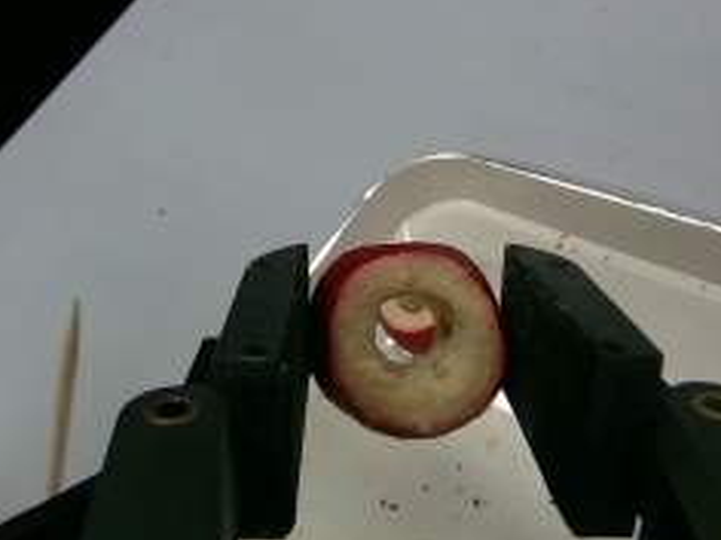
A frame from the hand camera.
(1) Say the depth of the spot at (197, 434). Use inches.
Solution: 2.5
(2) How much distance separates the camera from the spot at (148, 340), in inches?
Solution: 11.1
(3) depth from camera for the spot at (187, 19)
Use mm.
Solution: 430
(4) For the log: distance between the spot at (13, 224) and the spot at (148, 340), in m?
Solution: 0.176
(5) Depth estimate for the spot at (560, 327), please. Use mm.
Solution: 79
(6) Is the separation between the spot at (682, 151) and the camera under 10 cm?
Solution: nope
